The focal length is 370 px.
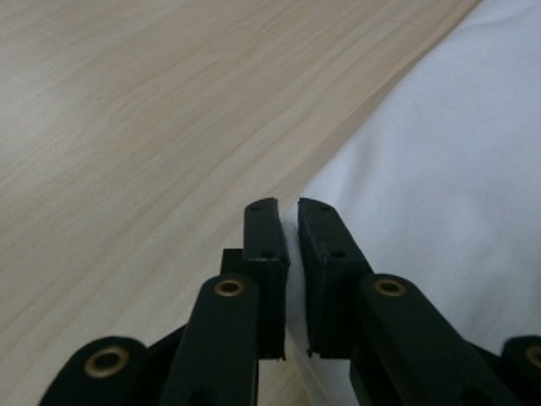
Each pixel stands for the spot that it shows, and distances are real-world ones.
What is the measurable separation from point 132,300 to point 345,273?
4.37 inches

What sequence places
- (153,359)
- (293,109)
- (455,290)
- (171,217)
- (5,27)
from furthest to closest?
(5,27) → (293,109) → (171,217) → (455,290) → (153,359)

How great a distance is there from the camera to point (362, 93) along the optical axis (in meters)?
0.207

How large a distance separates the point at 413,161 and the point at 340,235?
0.111m

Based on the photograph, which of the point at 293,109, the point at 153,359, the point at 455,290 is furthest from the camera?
the point at 293,109

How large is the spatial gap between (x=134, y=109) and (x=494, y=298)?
195 millimetres

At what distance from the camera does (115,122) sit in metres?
0.198

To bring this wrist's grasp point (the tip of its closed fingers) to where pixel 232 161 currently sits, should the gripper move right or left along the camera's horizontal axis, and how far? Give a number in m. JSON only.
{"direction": "left", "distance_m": 0.025}

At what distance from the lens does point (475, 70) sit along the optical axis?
20.0 cm

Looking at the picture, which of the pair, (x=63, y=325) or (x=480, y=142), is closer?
(x=63, y=325)

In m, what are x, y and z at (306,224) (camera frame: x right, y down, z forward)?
(0.009, 0.005, 0.093)

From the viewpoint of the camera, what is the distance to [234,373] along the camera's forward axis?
0.052 meters

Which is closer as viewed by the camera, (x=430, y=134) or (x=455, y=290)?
(x=455, y=290)

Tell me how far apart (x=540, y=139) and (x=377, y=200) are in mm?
87

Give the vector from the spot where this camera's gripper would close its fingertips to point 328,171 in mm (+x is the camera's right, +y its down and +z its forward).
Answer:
(22, -22, 62)

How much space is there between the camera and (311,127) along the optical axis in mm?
196

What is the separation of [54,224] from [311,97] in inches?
5.82

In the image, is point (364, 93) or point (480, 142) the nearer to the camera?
point (480, 142)

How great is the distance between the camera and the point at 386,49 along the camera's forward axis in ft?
0.730

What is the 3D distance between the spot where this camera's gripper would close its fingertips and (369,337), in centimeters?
5.3

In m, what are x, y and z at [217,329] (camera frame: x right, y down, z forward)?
(-0.009, 0.021, 0.061)

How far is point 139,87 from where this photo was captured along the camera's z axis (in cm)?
21.0

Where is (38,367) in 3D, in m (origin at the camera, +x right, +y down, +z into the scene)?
(-0.093, 0.066, 0.142)

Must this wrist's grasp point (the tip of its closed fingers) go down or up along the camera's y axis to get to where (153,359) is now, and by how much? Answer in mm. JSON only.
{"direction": "down", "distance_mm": 19}

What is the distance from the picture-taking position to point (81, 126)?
19.8 centimetres

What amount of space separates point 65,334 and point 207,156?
10.2 cm

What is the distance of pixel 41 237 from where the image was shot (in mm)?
167
